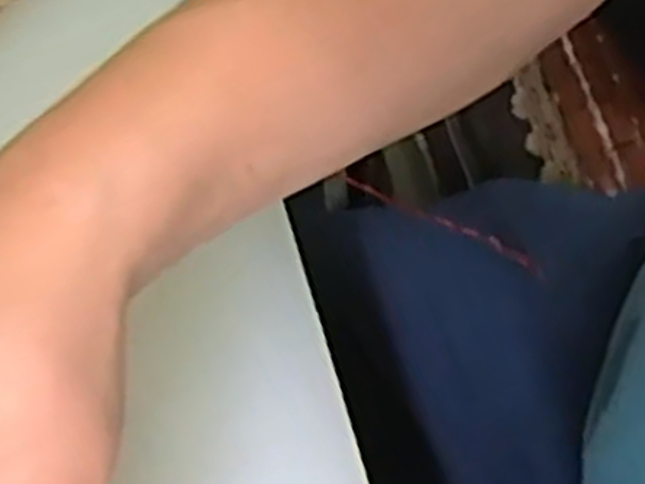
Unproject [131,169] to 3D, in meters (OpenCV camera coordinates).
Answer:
(-0.041, -0.015, 0.233)

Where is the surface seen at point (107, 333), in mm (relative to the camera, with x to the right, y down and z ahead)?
(-45, 19, 228)

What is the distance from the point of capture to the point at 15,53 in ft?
1.357

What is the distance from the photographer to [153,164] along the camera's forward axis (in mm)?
236

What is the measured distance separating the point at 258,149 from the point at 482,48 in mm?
81

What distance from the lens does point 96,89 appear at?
0.248m

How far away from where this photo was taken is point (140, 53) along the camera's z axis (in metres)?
0.250

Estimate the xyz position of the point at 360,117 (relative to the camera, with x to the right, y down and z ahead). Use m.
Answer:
(0.010, -0.032, 0.285)

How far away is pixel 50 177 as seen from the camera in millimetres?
230

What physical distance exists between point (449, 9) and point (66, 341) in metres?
0.137

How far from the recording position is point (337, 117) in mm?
277

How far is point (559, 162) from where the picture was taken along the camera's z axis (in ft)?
2.109

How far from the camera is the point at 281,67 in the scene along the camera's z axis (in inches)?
10.28

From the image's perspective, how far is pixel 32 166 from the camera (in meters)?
0.233
